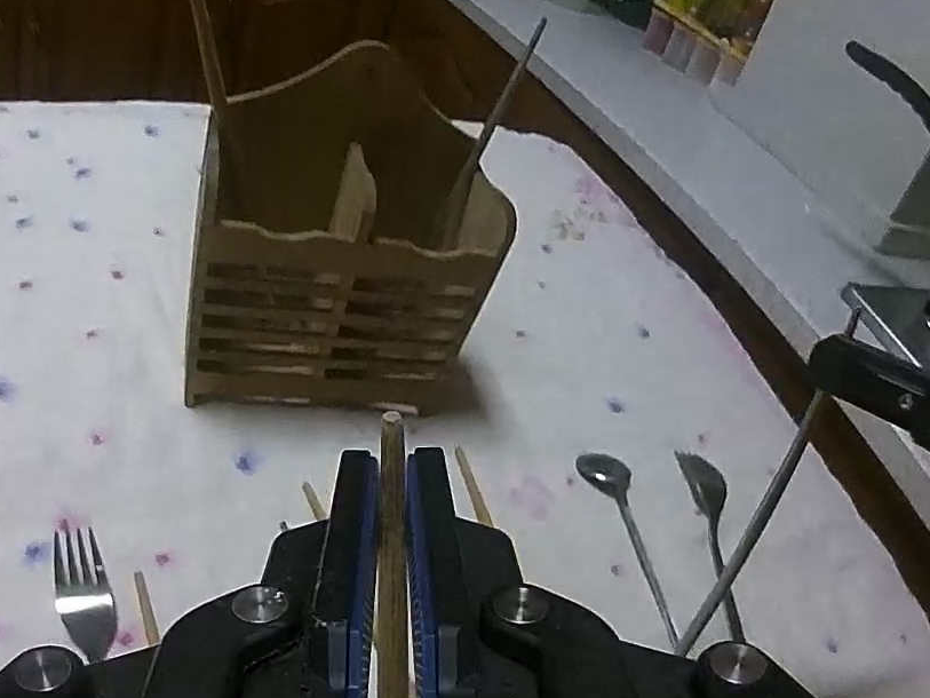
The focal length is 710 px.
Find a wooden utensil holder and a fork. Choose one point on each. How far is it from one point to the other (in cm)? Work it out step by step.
Wooden utensil holder: at (312, 291), depth ~ 33.0 cm
Fork: at (84, 596), depth ~ 26.1 cm
Offset in the image plane ~ 16.0 cm
Depth offset = 33.0 - 26.1 = 6.9 cm
Distance = sqrt(offset in the image plane**2 + depth offset**2) = sqrt(16.0**2 + 6.9**2) = 17.4 cm
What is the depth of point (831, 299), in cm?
57.6
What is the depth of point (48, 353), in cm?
35.7
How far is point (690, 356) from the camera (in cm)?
52.5
